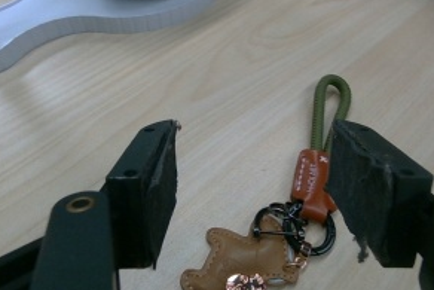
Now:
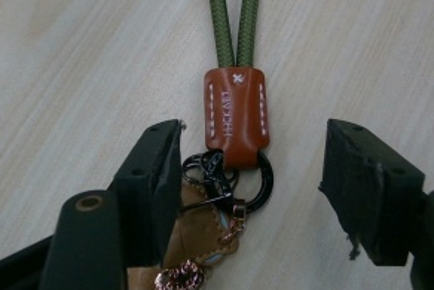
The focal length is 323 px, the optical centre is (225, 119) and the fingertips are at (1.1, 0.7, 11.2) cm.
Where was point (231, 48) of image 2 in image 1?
[321, 141]
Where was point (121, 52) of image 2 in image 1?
[244, 125]
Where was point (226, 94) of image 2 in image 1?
[313, 166]
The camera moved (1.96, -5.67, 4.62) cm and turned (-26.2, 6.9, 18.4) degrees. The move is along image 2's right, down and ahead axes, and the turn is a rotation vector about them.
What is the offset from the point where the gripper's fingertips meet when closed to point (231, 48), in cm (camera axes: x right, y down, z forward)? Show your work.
Same point in image 1: (321, 141)
Lens distortion: small
Corrected for the turn = (321, 141) rotated by (26.2, -6.9, -18.4) degrees = (264, -38)
Parallax in y = -38 − 48 = -86 px
Pixels from centre = -38 − 119 = -157 px
Depth = (focal length × move down − pixels from centre × move ahead) ÷ parallax = (323 × (-5.67) − (-157) × 4.62) ÷ (-86) = (-1831.41 − (-725.34)) ÷ (-86) = -1106.07 ÷ (-86) = 12.9 cm
Right of the camera = (x − centre x) × depth ÷ focal length = (231 − 225) × 12.9 ÷ 323 = 0.2 cm
Down from the camera = (y − centre y) × depth ÷ focal length = (48 − 119) × 12.9 ÷ 323 = -2.8 cm
Offset = (right, down, depth) − fingertips = (0.2, -2.8, 12.9) − (1.1, 0.7, 11.2) = (-0.9, -3.5, 1.7) cm
Between the fingers? no
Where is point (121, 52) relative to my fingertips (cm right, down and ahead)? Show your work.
Same point in image 1: (244, 125)
Lens distortion: small
Corrected for the turn = (244, 125) rotated by (26.2, -6.9, -18.4) degrees = (180, -31)
Parallax in y = -31 − 52 = -83 px
Pixels from centre = -31 − 119 = -150 px
Depth = (focal length × move down − pixels from centre × move ahead) ÷ parallax = (323 × (-5.67) − (-150) × 4.62) ÷ (-83) = (-1831.41 − (-693)) ÷ (-83) = -1138.41 ÷ (-83) = 13.7 cm
Right of the camera = (x − centre x) × depth ÷ focal length = (121 − 225) × 13.7 ÷ 323 = -4.4 cm
Down from the camera = (y − centre y) × depth ÷ focal length = (52 − 119) × 13.7 ÷ 323 = -2.8 cm
Offset = (right, down, depth) − fingertips = (-4.4, -2.8, 13.7) − (1.1, 0.7, 11.2) = (-5.5, -3.5, 2.5) cm
Between the fingers? no
